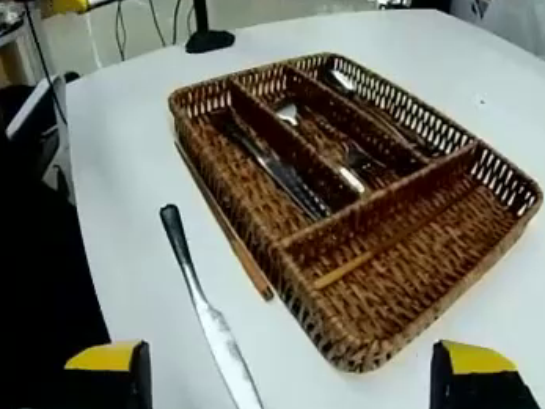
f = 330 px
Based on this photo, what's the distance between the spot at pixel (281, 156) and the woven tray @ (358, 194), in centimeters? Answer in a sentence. My estimate is 11.5 centimeters.
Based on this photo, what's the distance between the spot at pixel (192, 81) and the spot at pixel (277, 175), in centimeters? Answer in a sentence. My estimate is 28.4 centimeters.
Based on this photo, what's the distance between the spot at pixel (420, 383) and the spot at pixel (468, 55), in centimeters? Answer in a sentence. My estimate is 76.2 centimeters.
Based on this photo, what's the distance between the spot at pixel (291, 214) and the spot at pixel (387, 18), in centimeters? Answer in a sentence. My estimate is 81.6 centimeters.
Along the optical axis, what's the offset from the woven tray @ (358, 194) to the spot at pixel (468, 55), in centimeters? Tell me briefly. About 39.3 centimeters further away.
